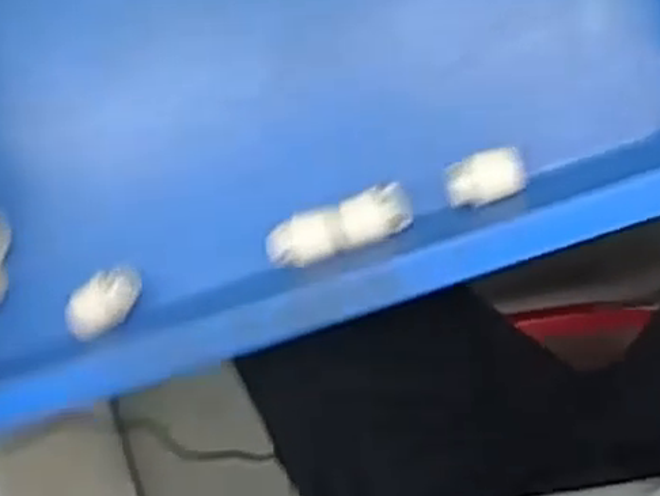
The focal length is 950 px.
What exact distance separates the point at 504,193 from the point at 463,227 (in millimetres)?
23

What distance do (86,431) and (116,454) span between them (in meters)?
0.05

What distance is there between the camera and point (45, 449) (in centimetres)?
109.3

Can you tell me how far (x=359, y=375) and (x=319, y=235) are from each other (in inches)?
8.83

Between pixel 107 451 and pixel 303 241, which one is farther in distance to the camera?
pixel 107 451

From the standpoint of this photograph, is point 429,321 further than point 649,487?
Yes

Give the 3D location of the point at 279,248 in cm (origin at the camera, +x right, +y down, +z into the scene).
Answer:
(-2.1, 0.0, 39.2)

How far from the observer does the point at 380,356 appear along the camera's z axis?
1.959ft

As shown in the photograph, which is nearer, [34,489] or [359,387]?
[359,387]

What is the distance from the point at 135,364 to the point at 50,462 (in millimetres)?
767

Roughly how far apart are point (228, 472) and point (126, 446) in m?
0.13

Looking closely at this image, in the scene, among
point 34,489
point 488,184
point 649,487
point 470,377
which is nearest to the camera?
point 488,184

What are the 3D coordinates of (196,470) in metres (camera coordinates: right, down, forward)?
(-0.166, 0.277, 1.186)

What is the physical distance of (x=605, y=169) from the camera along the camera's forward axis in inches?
14.86

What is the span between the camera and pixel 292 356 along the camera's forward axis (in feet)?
2.03

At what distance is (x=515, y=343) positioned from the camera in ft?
1.99

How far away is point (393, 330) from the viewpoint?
600 millimetres

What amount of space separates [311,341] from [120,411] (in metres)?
0.63

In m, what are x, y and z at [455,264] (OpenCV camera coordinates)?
(0.051, 0.007, 0.385)

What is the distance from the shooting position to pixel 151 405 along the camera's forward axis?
1.17m

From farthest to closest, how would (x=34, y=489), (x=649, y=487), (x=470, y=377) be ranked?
(x=34, y=489), (x=470, y=377), (x=649, y=487)

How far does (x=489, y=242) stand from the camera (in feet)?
1.26

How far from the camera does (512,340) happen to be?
61.0 centimetres
